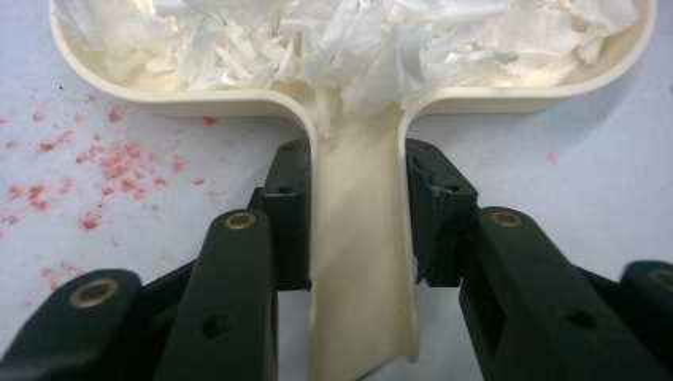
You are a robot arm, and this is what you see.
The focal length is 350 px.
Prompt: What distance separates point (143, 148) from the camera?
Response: 113 mm.

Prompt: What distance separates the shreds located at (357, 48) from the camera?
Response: 91 mm.

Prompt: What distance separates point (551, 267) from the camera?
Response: 59 mm.

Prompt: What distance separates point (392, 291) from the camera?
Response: 97 mm.

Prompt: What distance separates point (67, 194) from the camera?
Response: 112 mm.

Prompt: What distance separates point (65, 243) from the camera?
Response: 109 mm.

